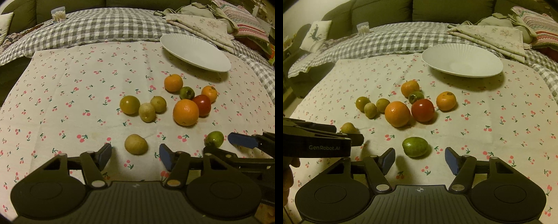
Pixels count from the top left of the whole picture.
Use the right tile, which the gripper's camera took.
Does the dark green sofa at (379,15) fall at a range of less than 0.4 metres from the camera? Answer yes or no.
No.
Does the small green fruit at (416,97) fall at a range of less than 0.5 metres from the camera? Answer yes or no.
Yes.
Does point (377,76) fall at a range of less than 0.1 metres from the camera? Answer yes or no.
No.
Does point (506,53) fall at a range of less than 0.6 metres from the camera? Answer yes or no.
Yes.
